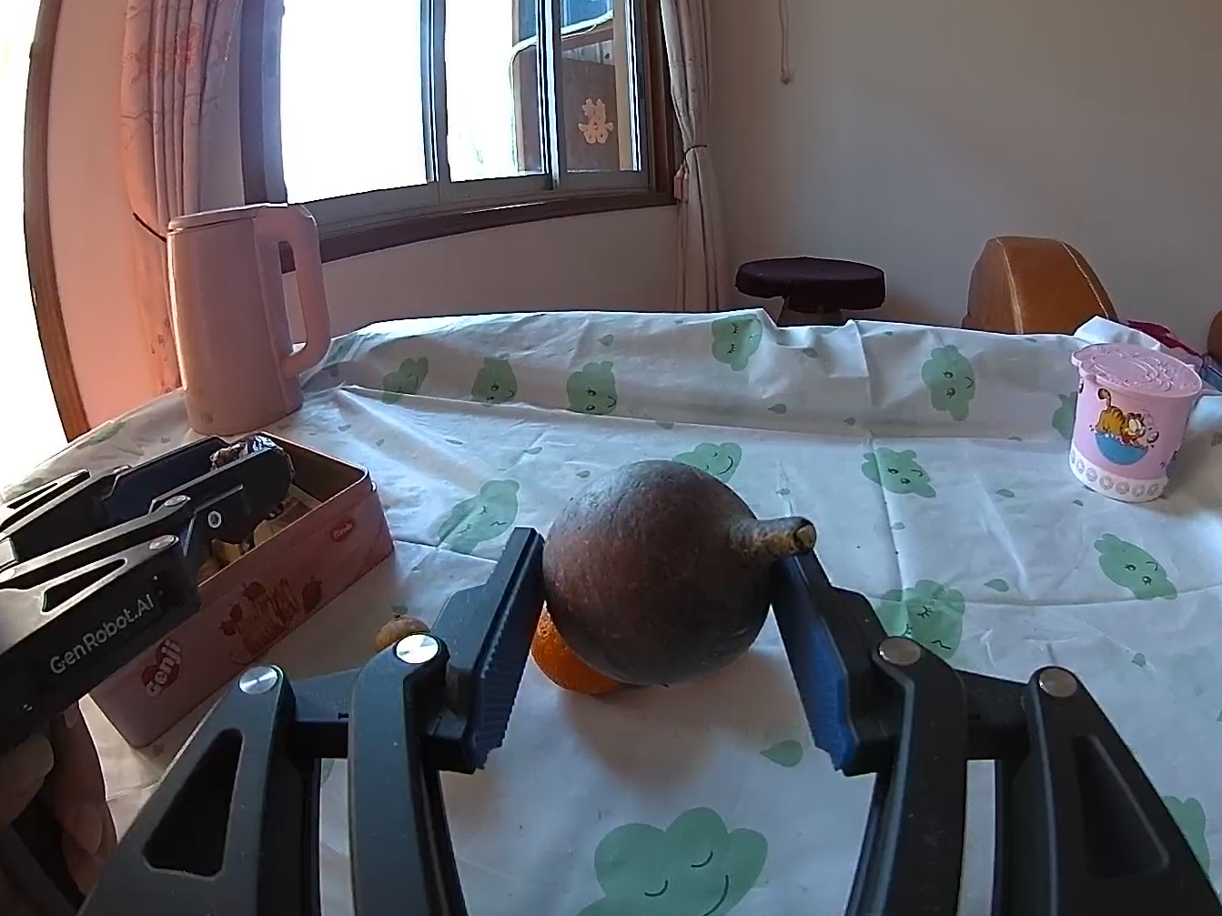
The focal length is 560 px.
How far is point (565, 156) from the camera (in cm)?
187.1
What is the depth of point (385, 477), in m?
0.355
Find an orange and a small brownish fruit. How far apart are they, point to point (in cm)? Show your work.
Orange: pixel (558, 662), depth ≈ 18.4 cm
Small brownish fruit: pixel (659, 564), depth ≈ 9.5 cm
Gap in the image plane ≈ 7.5 cm
Depth gap = 18.4 - 9.5 = 8.9 cm
Total distance = sqrt(gap in the image plane^2 + depth gap^2) = sqrt(7.5^2 + 8.9^2) = 11.6 cm
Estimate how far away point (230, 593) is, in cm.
18.4
